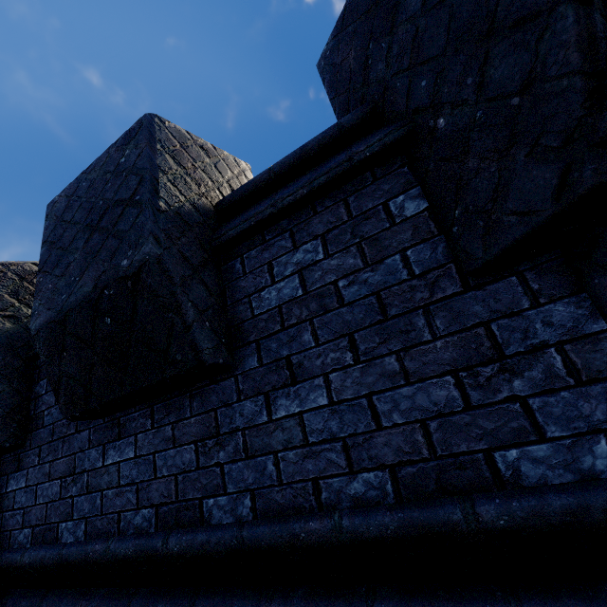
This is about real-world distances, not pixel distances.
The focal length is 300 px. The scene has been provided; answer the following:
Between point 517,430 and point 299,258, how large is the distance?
1.27 meters

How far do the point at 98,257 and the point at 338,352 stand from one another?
5.28 feet

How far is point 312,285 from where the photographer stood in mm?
1687

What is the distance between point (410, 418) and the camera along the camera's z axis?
1.29m

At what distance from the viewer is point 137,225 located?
1.78m

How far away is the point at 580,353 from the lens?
1.08 meters

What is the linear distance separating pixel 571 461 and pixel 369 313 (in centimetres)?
89

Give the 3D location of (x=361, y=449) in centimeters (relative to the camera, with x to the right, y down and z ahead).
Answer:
(26, 65, 136)

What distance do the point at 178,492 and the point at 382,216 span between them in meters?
1.96

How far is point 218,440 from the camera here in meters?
1.75

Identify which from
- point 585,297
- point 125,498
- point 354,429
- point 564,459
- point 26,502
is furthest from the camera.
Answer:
point 26,502

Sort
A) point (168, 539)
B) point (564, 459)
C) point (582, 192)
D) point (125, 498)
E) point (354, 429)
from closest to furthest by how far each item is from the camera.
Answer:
point (582, 192)
point (564, 459)
point (354, 429)
point (168, 539)
point (125, 498)

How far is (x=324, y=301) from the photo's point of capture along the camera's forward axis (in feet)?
5.34

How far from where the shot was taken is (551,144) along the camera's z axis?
37.7 inches

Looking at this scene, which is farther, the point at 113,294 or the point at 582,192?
the point at 113,294

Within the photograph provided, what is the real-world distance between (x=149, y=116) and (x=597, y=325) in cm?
269

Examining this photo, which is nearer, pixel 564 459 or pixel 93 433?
pixel 564 459

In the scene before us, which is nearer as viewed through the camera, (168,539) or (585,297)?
(585,297)

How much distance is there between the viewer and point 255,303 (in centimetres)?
185

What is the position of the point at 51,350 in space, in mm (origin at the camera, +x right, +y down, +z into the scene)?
(-1724, 321, 2078)

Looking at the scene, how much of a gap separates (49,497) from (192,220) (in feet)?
8.14

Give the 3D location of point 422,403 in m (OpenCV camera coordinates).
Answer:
(0.50, 0.42, 1.28)

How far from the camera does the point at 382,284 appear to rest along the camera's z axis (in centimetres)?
149
